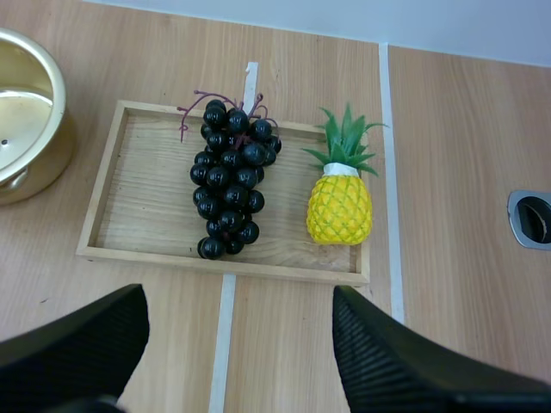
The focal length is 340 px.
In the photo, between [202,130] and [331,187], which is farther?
[202,130]

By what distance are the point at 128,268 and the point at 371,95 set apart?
33.1 centimetres

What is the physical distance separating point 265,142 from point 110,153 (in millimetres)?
149

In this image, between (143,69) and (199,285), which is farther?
(143,69)

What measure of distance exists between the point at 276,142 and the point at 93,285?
218mm

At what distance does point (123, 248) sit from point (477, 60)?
487 millimetres

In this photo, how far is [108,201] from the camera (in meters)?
0.317

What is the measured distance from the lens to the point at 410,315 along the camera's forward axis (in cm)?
32.4

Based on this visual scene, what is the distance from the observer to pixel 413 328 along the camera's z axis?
320mm

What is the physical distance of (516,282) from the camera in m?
0.348

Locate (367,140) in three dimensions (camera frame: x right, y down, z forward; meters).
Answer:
(0.095, -0.073, 0.352)

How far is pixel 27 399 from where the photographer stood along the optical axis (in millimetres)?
63

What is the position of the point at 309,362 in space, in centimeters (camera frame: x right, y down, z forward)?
(2.9, 13.9, 30.1)

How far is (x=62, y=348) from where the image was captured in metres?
0.072

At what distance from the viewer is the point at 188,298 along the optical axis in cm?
30.6

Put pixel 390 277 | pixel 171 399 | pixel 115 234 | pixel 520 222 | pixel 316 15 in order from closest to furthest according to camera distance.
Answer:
pixel 171 399, pixel 115 234, pixel 390 277, pixel 520 222, pixel 316 15

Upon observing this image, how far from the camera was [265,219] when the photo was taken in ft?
1.080

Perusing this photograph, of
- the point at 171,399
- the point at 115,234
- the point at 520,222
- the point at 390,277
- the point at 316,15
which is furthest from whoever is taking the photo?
the point at 316,15

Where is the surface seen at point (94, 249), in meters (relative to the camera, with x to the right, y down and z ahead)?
(-0.159, 0.035, 0.287)

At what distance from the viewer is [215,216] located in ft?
0.925

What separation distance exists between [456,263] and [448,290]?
1.21 inches

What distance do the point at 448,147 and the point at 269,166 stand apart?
21.7 centimetres

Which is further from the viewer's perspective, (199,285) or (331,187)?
(199,285)
